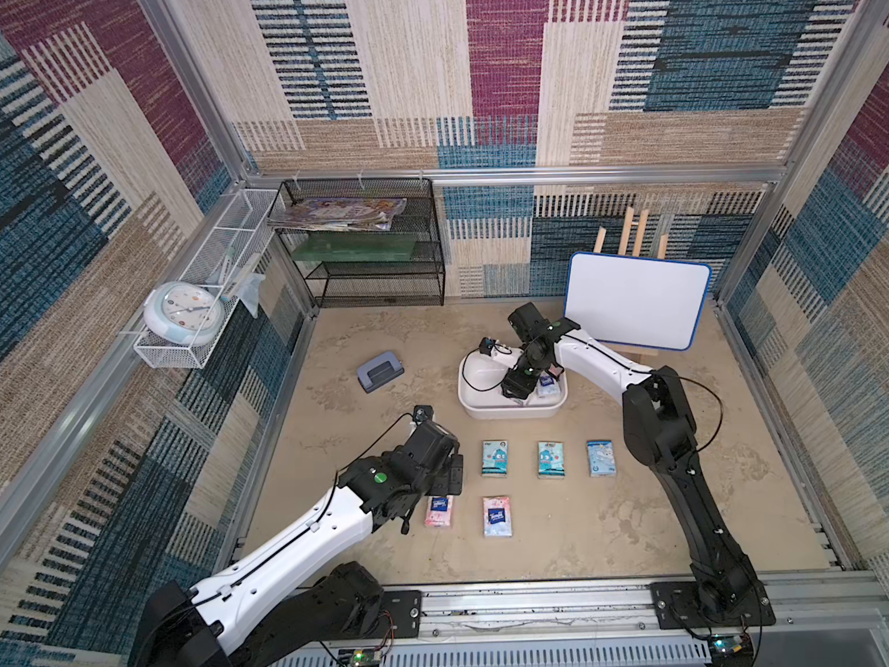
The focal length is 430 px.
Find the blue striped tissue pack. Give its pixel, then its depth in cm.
(601, 458), 90.4 cm
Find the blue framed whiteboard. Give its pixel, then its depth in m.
(655, 301), 0.949 m
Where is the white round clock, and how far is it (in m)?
(188, 313), 0.684 m
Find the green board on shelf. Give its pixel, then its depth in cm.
(311, 246), 103.1 cm
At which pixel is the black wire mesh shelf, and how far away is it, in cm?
(367, 242), 108.5 cm
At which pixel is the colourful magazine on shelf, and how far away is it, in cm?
(355, 213), 87.2 cm
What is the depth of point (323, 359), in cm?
110.6
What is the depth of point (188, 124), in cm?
79.9
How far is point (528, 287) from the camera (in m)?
1.240
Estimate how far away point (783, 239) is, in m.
1.005
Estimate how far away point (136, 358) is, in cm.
63.7
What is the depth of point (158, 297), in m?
0.654
